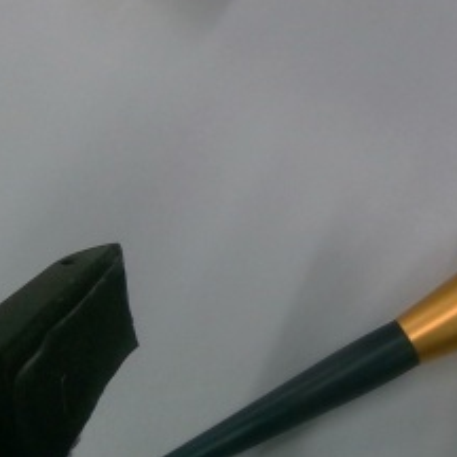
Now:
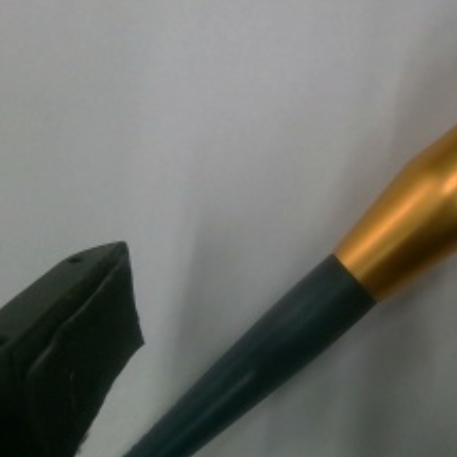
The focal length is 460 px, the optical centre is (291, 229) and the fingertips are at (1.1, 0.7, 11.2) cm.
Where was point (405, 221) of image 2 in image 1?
[452, 306]
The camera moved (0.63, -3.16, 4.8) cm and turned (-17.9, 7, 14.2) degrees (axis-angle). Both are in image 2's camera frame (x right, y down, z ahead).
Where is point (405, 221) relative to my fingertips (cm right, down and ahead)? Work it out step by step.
Match in image 1: (452, 306)
Lens distortion: small
Corrected for the turn = (452, 306) rotated by (17.9, -7, -14.2) degrees = (388, 128)
Parallax in y = 128 - 221 = -93 px
Pixels from centre = 128 - 229 = -101 px
Depth = (focal length * move down - pixels from centre * move ahead) / parallax = (460 * (-3.16) - (-101) * 4.8) / (-93) = (-1453.6 - (-484.8)) / (-93) = -968.8 / (-93) = 10.4 cm
Right of the camera = (x - centre x) * depth / focal length = (405 - 291) * 10.4 / 460 = 2.6 cm
Down from the camera = (y - centre y) * depth / focal length = (221 - 229) * 10.4 / 460 = -0.2 cm
From the fingertips = (right, down, depth) - fingertips = (2.6, -0.2, 10.4) - (1.1, 0.7, 11.2) = (1.5, -0.9, -0.8) cm
If I closed now, would that point be between the fingertips? maybe
